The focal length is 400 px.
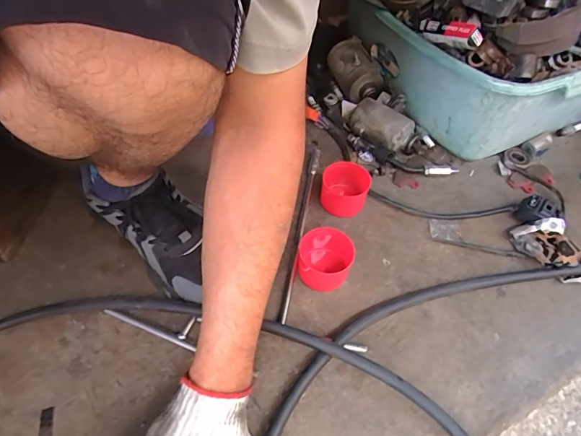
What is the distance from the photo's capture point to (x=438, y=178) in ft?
2.097

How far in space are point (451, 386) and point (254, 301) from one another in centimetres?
25.4

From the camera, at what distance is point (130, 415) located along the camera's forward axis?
1.363 feet

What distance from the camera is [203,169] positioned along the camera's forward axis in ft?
2.121

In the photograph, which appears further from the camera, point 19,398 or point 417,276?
point 417,276

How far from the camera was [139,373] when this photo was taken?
1.446 ft

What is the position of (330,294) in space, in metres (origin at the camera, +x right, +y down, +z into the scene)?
(0.050, 0.095, 0.505)

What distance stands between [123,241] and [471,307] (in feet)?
1.503

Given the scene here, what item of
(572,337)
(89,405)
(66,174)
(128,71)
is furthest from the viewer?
(66,174)

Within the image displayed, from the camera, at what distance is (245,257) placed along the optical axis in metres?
0.342

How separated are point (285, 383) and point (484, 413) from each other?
213mm

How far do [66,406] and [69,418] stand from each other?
0.49 inches

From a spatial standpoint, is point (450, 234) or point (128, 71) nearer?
point (128, 71)

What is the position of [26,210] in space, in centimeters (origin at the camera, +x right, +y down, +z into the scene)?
(-36.5, -1.0, 55.8)

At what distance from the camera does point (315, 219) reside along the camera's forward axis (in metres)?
0.583

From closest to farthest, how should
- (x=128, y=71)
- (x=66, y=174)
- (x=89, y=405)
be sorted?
(x=128, y=71) → (x=89, y=405) → (x=66, y=174)

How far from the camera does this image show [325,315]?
1.601ft

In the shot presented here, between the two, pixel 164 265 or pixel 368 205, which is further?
pixel 368 205

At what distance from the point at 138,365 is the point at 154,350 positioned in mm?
22

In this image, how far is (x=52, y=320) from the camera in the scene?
0.475 meters

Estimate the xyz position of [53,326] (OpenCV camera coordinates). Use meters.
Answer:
(-0.277, 0.127, 0.471)

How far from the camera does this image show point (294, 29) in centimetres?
26.9

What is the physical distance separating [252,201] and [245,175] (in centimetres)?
2.3
